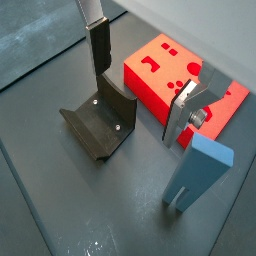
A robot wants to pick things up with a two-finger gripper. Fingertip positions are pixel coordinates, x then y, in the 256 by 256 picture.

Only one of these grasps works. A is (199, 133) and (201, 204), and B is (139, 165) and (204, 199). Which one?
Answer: A

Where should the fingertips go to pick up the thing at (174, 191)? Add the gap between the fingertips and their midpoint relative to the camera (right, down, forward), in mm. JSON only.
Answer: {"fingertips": [[162, 160], [237, 167]], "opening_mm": 85, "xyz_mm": [86, 32, 180]}

